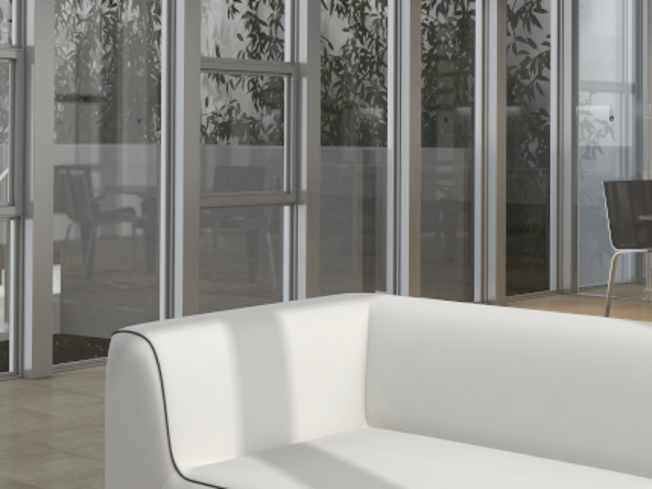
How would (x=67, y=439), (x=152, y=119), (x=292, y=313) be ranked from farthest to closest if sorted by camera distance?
1. (x=152, y=119)
2. (x=67, y=439)
3. (x=292, y=313)

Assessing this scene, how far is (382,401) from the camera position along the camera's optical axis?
151 inches

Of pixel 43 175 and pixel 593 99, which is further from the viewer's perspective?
pixel 593 99

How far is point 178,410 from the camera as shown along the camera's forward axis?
3450 millimetres

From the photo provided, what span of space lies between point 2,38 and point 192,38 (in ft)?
3.53

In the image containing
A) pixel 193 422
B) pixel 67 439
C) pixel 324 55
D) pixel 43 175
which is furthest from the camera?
pixel 324 55

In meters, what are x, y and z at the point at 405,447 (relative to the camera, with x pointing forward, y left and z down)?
(3.54, -0.21, 0.52)

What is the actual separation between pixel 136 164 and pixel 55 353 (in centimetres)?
106

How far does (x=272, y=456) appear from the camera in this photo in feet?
11.5

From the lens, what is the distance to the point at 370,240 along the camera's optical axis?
341 inches

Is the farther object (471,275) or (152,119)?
(471,275)

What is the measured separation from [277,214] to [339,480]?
4.91 metres

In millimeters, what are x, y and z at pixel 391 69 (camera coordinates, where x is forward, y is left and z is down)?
(8697, -419, -1135)

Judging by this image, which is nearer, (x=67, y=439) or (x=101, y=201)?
(x=67, y=439)

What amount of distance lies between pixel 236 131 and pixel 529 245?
293cm

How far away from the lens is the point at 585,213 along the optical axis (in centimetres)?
997

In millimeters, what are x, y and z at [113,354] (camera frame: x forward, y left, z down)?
(3552, 532, 274)

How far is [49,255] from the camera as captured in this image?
22.6 ft

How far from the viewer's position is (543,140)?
390 inches

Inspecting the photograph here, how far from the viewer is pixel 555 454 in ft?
11.3

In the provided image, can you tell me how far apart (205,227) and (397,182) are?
1.58m

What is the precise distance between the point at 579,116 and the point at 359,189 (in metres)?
2.28

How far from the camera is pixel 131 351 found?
3.49 metres
